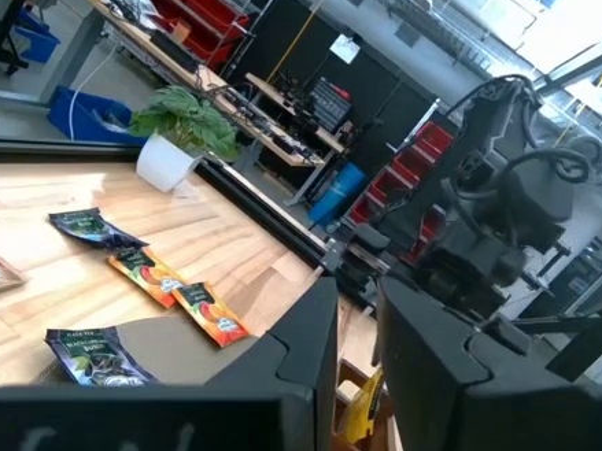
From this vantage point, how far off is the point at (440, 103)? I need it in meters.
4.435 m
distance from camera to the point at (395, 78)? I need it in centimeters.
451.4 cm
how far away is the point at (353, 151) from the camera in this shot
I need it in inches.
181.9 in
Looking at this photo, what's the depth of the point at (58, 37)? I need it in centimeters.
325.6 cm
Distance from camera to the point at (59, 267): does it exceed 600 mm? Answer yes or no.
no
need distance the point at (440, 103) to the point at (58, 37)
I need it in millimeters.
3393 mm
